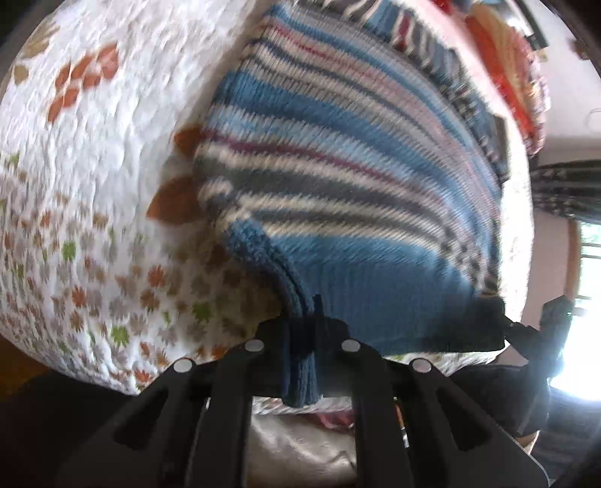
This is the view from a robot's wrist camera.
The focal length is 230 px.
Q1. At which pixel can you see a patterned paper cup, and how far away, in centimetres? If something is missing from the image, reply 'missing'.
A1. missing

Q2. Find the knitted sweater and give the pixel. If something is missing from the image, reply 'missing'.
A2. (x=338, y=180)

